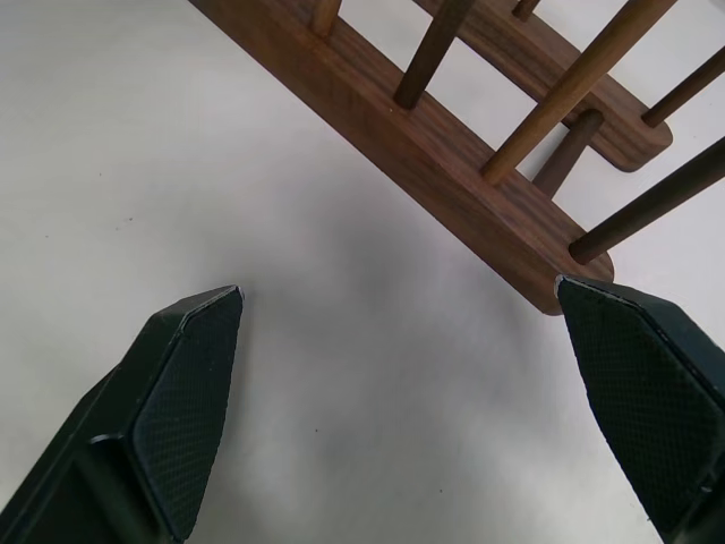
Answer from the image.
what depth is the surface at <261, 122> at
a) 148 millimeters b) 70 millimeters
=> a
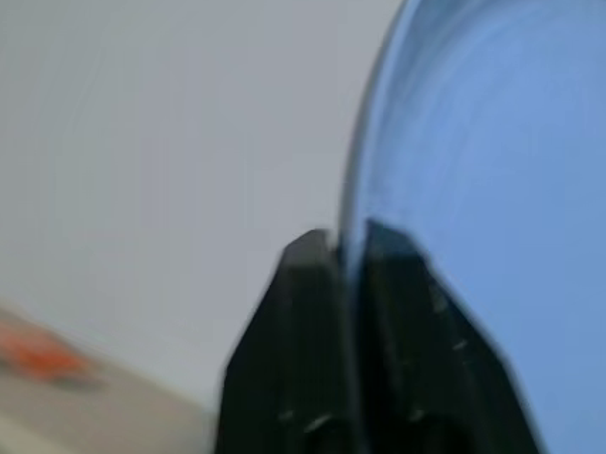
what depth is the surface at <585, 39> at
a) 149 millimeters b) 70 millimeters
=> a
